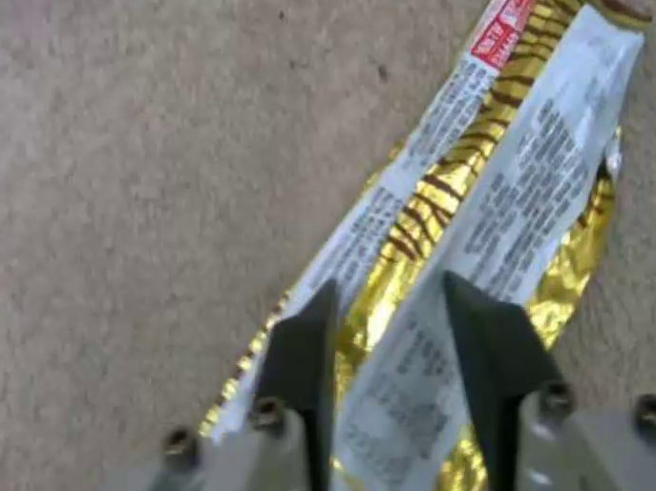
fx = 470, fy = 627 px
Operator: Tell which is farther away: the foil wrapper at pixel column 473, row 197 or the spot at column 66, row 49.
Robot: spot at column 66, row 49
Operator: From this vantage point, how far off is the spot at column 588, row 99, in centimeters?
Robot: 13.6
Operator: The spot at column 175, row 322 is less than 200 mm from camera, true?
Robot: Yep
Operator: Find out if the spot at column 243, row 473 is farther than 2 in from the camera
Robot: Yep
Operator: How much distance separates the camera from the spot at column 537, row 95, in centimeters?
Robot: 13.8
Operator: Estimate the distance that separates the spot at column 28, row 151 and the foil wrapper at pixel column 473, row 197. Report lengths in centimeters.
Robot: 14.3
